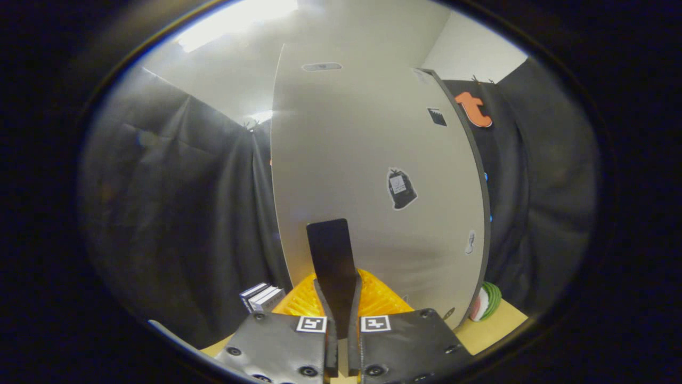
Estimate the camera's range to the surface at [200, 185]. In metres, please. 0.559 metres
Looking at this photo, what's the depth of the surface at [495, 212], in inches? 24.1 inches
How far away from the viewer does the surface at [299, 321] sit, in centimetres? 6.1 centimetres
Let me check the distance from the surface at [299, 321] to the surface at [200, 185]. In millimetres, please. 792 millimetres
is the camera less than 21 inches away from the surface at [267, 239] no
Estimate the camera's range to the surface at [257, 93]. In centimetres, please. 112.4 centimetres
